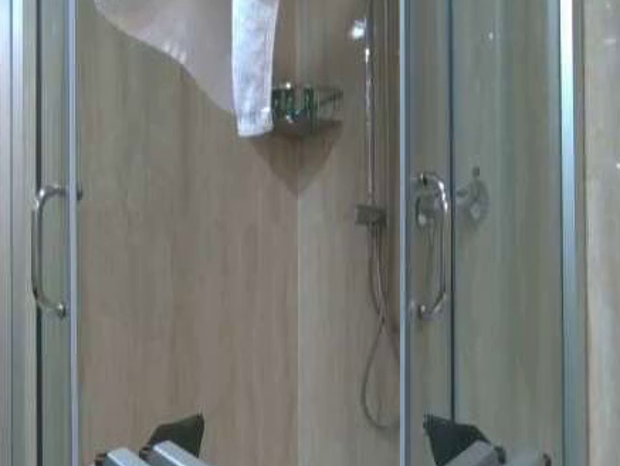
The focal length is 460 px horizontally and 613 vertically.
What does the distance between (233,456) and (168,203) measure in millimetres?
609

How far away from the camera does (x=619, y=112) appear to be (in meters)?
0.845

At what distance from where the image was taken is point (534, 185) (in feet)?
3.123

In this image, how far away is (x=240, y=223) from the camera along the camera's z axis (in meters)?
1.457

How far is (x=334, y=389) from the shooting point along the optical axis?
1388 millimetres

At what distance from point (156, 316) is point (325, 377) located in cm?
52.8

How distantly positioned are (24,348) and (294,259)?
2.733 ft

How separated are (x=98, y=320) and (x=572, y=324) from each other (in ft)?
3.529

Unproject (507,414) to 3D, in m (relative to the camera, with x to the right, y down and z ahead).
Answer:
(0.422, 0.292, 0.991)

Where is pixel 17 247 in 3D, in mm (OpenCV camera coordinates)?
(-672, 25, 1027)

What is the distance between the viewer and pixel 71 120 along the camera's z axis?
718 mm

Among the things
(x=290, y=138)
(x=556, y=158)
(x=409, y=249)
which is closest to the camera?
(x=409, y=249)

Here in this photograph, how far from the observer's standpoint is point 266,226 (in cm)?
151.2

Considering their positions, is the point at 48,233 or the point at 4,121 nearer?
the point at 48,233

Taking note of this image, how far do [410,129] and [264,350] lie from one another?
0.937 metres

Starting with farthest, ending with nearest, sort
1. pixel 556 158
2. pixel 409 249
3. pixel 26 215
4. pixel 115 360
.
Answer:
pixel 115 360, pixel 26 215, pixel 556 158, pixel 409 249

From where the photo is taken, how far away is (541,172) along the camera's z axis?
0.936 meters

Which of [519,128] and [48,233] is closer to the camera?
[48,233]

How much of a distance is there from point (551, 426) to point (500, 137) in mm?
447

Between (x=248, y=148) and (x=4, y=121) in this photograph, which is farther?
(x=248, y=148)

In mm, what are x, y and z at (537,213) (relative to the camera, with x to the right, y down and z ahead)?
(452, -27, 946)

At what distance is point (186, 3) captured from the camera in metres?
0.549

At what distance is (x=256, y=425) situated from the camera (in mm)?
1443
